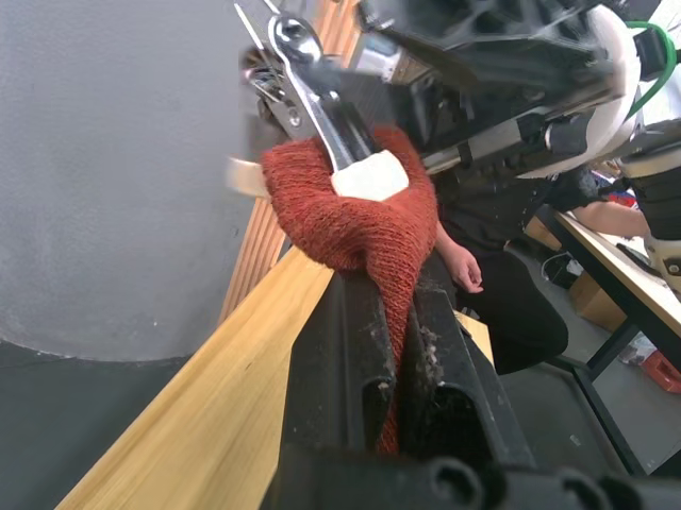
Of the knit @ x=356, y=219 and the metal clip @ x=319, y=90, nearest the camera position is the knit.
